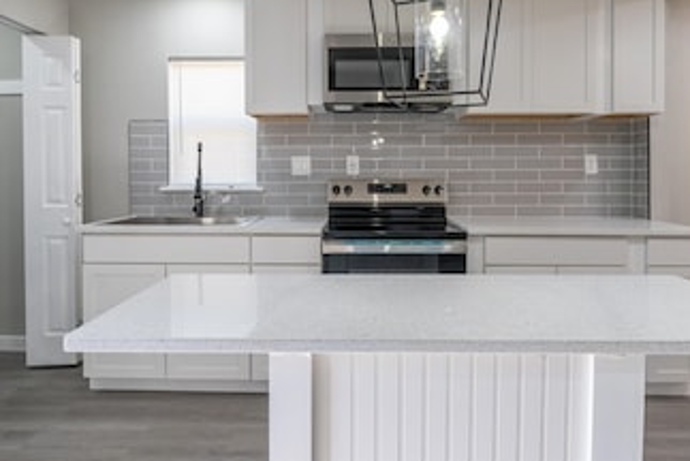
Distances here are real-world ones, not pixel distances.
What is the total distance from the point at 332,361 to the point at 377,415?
0.17m

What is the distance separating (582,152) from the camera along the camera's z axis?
346 centimetres

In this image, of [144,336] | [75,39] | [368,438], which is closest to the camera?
[144,336]

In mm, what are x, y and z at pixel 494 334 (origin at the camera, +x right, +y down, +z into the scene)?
(313, 206, 1168)

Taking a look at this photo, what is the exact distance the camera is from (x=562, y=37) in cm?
307

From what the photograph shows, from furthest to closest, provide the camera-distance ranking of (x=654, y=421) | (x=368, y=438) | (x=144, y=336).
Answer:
1. (x=654, y=421)
2. (x=368, y=438)
3. (x=144, y=336)

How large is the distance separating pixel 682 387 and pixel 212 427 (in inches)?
95.7

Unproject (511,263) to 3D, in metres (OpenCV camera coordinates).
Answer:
(0.91, 0.16, 3.00)

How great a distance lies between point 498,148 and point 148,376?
8.02ft

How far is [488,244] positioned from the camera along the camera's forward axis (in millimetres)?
2992

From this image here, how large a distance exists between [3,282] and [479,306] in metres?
3.58

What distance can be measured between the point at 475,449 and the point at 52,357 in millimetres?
3029

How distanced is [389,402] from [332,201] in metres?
2.22

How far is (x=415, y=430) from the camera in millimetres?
1402

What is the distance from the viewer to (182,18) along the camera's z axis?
11.7ft

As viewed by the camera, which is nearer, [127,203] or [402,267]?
[402,267]

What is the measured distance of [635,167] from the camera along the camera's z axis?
3410mm

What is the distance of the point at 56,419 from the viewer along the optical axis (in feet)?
9.63

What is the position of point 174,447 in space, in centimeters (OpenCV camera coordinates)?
(-73, 92, 263)

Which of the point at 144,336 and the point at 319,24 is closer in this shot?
the point at 144,336

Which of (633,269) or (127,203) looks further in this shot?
(127,203)

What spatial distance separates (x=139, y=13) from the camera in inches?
141

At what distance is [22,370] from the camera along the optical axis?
141 inches
